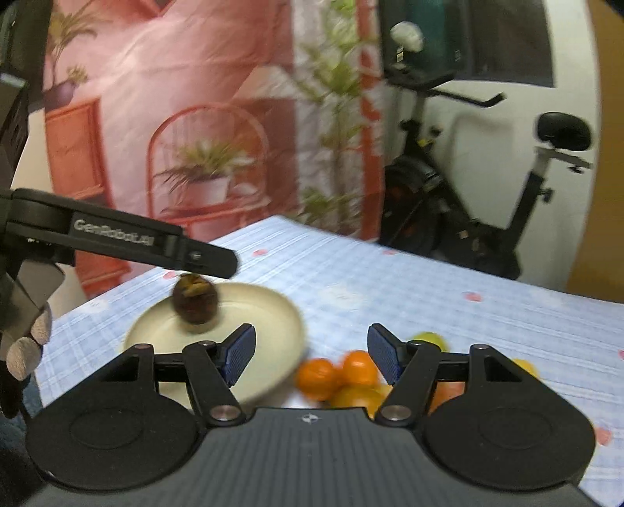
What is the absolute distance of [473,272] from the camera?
42.8 centimetres

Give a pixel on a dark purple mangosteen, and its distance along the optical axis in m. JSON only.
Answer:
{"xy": [195, 302], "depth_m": 0.294}

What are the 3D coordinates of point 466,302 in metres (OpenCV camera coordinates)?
(0.213, 0.061, 0.353)

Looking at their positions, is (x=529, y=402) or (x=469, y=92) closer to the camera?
(x=529, y=402)

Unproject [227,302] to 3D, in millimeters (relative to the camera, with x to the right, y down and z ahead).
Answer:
(-101, 56, 349)

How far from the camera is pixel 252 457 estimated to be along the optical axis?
43mm

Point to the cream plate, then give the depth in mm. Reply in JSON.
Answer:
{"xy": [269, 343], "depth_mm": 291}

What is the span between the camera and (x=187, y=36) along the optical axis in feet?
2.14

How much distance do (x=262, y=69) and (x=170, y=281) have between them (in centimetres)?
77.8

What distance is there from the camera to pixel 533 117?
0.82 metres

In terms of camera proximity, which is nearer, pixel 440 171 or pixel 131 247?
pixel 131 247

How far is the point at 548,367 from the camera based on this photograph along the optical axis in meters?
0.22

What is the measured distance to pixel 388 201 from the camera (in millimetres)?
1323

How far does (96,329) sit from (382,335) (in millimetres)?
372

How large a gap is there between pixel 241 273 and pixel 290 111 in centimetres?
71.8

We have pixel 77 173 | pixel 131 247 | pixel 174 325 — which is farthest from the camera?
pixel 77 173

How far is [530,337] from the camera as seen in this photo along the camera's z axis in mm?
272

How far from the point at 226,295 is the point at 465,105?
136.1 cm

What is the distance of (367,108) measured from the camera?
3.457ft
